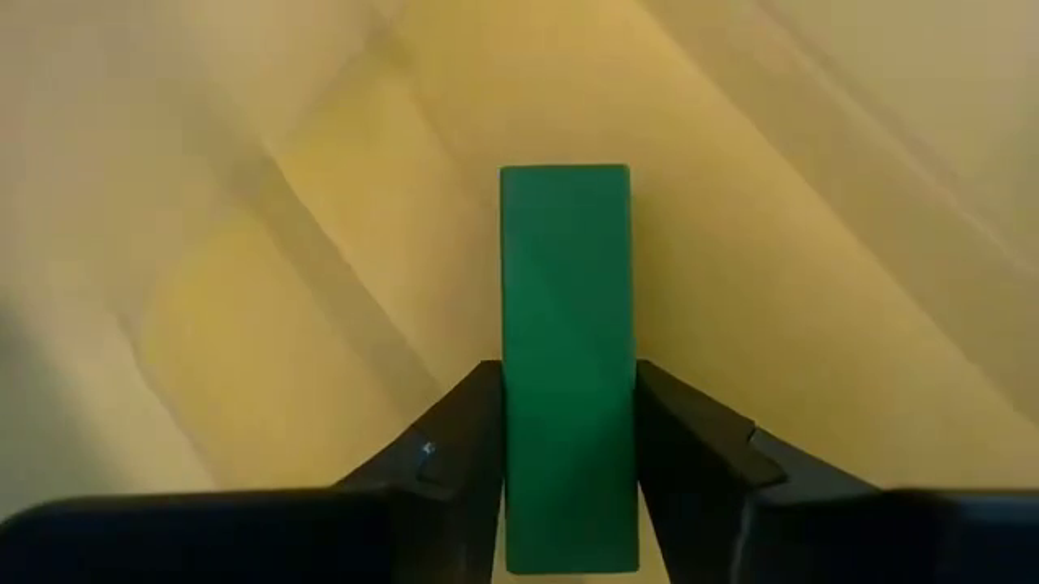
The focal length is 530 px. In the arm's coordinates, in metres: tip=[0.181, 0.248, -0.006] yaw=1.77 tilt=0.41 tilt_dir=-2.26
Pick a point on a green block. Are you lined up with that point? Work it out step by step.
Green block: at (565, 365)
Where the gripper would land: (583, 382)
Offset right in the picture ≈ -0.001 m
Offset up in the picture ≈ 0.006 m
Picture right, in the arm's axes = (cos(yaw), sin(yaw)) = (cos(1.77), sin(1.77)) = (-0.198, 0.980)
Picture up, in the arm's axes = (-sin(yaw), cos(yaw)) = (-0.980, -0.198)
Move = offset right × picture right + offset up × picture up = -0.001 × (-0.198, 0.980) + 0.006 × (-0.980, -0.198) = (-0.006, -0.002) m
Target = tip + move = (0.181, 0.248) + (-0.006, -0.002) = (0.175, 0.246) m
Distance to move = √((-0.006)² + (-0.002)²) = 0.006 m
Lined up (within 0.02 m)? 0.006 < 0.02, so yes
